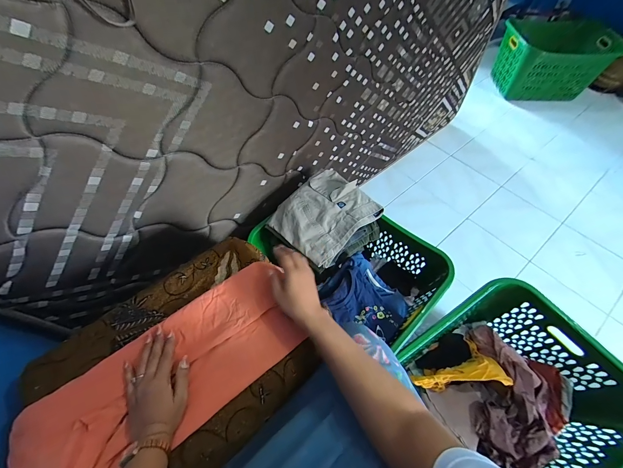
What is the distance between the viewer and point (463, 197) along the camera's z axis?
1341 millimetres

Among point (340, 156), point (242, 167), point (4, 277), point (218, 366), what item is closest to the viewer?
point (218, 366)

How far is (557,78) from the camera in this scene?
165.3cm

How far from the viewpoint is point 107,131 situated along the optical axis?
1.682ft

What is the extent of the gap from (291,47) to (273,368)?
70.8 cm

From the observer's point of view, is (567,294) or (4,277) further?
(567,294)

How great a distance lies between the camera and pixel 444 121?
158.1cm

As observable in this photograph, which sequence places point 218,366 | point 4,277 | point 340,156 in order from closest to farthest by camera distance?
point 218,366 → point 4,277 → point 340,156

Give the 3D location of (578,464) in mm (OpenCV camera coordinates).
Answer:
(644, 555, 656)

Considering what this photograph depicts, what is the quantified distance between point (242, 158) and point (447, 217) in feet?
3.47

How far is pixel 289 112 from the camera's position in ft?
2.59

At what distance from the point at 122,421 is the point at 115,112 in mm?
527

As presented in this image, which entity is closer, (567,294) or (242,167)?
(242,167)

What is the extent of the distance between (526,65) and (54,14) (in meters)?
2.14

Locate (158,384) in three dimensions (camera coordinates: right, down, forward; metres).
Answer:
(-0.241, 0.238, 0.429)

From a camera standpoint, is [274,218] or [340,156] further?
[340,156]

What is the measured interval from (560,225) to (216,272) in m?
1.55

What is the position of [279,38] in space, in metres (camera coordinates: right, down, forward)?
(-0.074, -0.448, 0.626)

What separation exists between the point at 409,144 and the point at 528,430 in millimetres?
1242

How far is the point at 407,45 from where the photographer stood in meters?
0.92

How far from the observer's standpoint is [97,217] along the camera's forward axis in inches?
23.35

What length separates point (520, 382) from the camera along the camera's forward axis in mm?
769

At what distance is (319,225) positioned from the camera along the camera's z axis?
84.6cm
